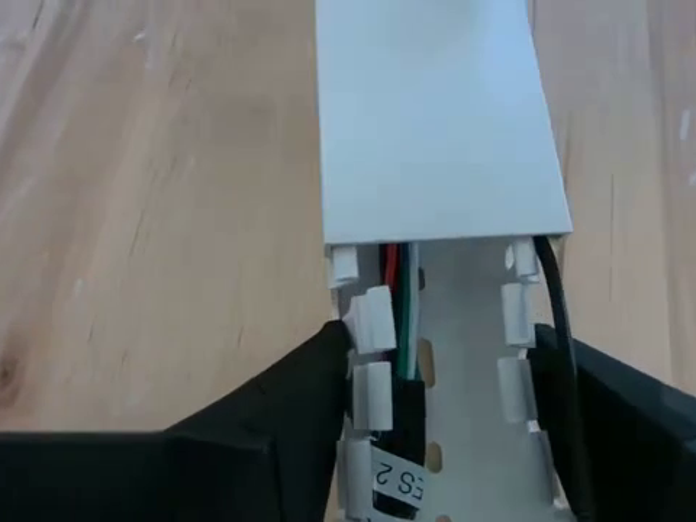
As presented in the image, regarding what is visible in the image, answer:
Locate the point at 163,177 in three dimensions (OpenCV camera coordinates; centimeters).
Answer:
(-5.8, -2.6, 15.2)

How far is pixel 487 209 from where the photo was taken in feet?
0.309

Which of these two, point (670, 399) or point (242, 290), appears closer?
point (670, 399)

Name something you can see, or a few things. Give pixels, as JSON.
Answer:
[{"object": "cables", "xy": [408, 313]}, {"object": "slotted white duct", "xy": [470, 348]}]

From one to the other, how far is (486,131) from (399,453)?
73 mm

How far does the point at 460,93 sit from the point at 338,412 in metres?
0.073

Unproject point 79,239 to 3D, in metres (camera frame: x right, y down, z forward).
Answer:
(-0.081, -0.006, 0.147)

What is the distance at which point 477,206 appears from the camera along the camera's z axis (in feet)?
0.310

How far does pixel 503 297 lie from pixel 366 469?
0.145 ft

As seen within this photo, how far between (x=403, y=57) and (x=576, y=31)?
3.96 inches

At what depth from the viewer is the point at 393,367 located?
0.104 metres

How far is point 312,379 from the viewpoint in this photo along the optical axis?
0.076 meters

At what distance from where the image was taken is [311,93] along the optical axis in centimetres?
16.0

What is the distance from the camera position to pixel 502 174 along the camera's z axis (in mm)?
96

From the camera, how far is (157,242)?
0.479 ft

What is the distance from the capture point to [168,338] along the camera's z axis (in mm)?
137

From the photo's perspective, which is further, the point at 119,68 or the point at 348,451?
the point at 119,68

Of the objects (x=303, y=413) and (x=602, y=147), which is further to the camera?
(x=602, y=147)
